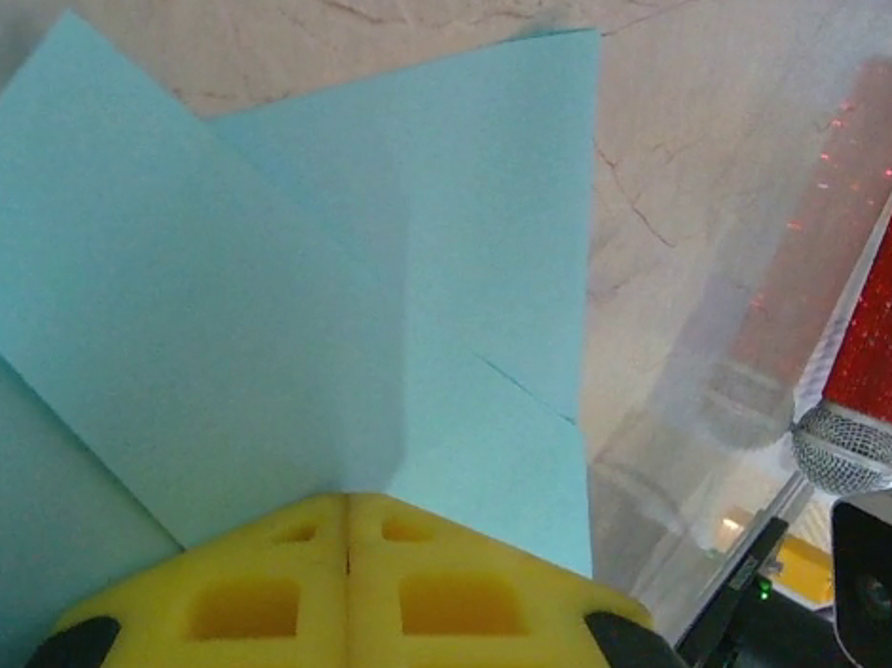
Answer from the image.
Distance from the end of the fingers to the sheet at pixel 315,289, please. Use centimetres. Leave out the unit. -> 3.6
